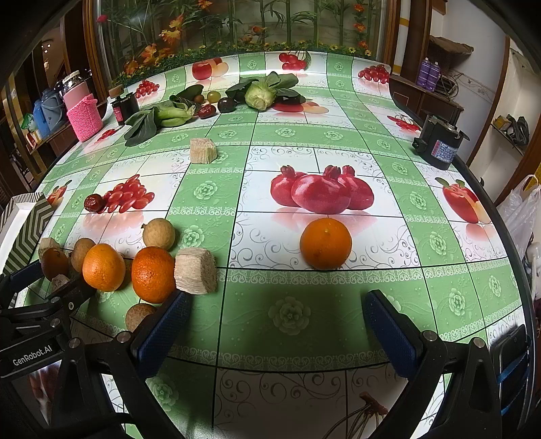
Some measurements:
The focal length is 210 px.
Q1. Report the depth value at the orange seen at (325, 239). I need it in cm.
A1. Roughly 11.0 cm from the viewpoint.

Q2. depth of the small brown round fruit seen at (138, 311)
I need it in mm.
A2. It's roughly 87 mm from the lens.

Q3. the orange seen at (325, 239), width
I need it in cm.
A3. I'd estimate 2.9 cm.

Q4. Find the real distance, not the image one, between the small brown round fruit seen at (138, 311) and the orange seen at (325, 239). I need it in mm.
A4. Roughly 110 mm.

